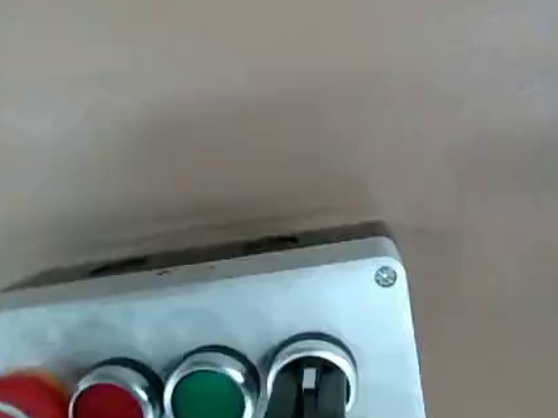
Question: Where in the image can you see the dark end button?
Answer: 311,374

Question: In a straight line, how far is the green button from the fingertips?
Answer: approx 0.031 m

